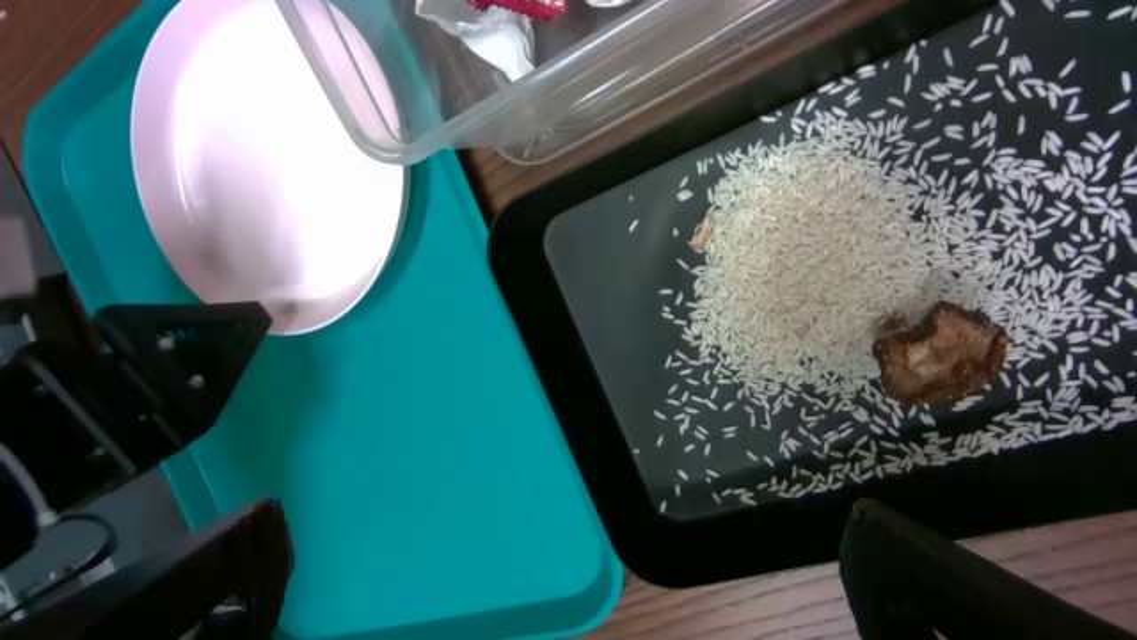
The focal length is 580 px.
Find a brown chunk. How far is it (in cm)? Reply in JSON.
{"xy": [942, 356], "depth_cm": 21.9}
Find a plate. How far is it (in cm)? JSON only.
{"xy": [274, 207], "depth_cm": 33.0}
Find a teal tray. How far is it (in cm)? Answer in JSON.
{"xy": [384, 427], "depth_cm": 34.3}
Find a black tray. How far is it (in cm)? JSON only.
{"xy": [1036, 486], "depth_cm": 23.5}
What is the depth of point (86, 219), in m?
0.393
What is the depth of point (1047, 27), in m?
0.204
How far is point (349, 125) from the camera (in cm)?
18.6
